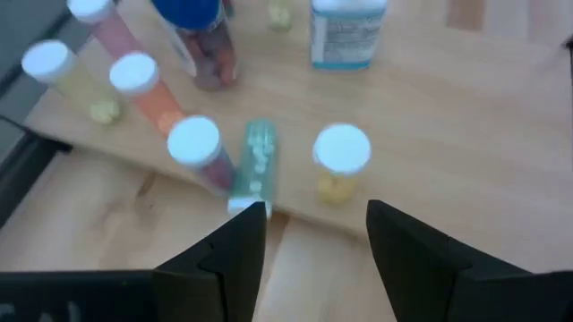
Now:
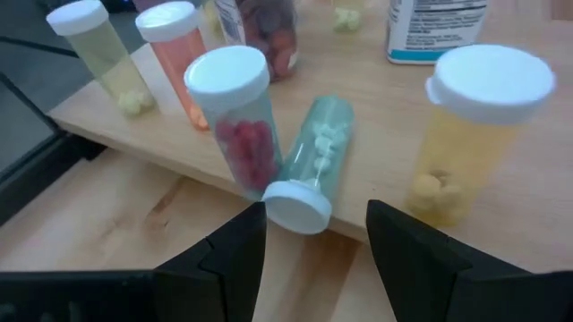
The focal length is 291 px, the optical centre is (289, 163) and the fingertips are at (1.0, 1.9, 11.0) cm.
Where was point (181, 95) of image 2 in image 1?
[150, 117]
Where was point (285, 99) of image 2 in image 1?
[230, 104]
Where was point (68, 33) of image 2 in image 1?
[48, 81]
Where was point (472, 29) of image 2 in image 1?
[369, 50]
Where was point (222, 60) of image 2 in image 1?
[190, 132]
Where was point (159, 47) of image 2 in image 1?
[133, 100]
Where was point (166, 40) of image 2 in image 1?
[138, 95]
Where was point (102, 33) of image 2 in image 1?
[74, 73]
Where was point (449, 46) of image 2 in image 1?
[355, 61]
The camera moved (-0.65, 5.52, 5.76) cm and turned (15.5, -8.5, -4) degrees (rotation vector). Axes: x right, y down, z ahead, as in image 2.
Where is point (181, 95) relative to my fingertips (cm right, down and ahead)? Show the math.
Match in image 1: (150, 117)
Lens distortion: small
Corrected for the turn = (150, 117) rotated by (-15.5, 8.5, 4) degrees = (202, 189)
Shift in y = 189 − 95 = 94 px
Pixels from centre = 189 − 163 = 26 px
Depth = (focal length × move down − pixels from centre × move ahead) / shift = (291 × 5.52 − 26 × 5.76) / 94 = (1606.32 − 149.76) / 94 = 1456.56 / 94 = 15.5 cm
Right of the camera = (x − centre x) × depth / focal length = (181 − 289) × 15.5 / 291 = -5.8 cm
Down from the camera = (y − centre y) × depth / focal length = (95 − 163) × 15.5 / 291 = -3.6 cm
From the fingertips = (right, down, depth) − fingertips = (-5.8, -3.6, 15.5) − (1.0, 1.9, 11.0) = (-6.8, -5.5, 4.5) cm
Would the fingertips close on that exact spot? no
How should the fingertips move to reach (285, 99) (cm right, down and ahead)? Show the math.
Match in image 1: (230, 104)
Lens distortion: small
Corrected for the turn = (230, 104) rotated by (-15.5, 8.5, 4) degrees = (276, 182)
Shift in y = 182 − 99 = 83 px
Pixels from centre = 182 − 163 = 19 px
Depth = (focal length × move down − pixels from centre × move ahead) / shift = (291 × 5.52 − 19 × 5.76) / 83 = (1606.32 − 109.44) / 83 = 1496.88 / 83 = 18.0 cm
Right of the camera = (x − centre x) × depth / focal length = (285 − 289) × 18.0 / 291 = -0.2 cm
Down from the camera = (y − centre y) × depth / focal length = (99 − 163) × 18.0 / 291 = -4.0 cm
From the fingertips = (right, down, depth) − fingertips = (-0.2, -4.0, 18.0) − (1.0, 1.9, 11.0) = (-1.2, -5.9, 7.0) cm
Would the fingertips close on that exact spot? no
